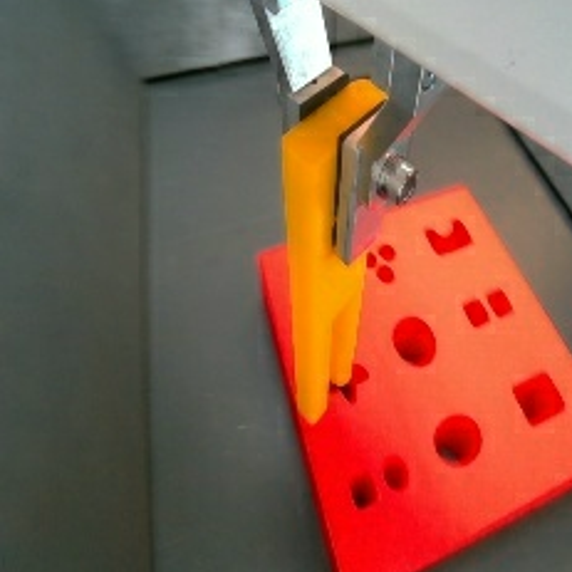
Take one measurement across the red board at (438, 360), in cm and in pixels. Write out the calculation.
True span ≈ 22.8 cm
Edge pixels: (301, 433), (540, 307)
Span in the image = √((540 - 301)² + (433 - 307)²) = 270 px
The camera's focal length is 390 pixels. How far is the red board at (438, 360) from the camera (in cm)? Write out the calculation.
Distance from the camera = focal length × true span / span in the image = 390 × 22.8 / 270 = 32.9 cm
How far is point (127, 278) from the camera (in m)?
0.391
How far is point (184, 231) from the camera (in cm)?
44.9
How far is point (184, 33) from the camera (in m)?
0.575
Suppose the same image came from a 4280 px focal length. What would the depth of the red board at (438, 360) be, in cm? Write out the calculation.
Distance from the camera = focal length × true span / span in the image = 4280 × 22.8 / 270 = 361.4 cm
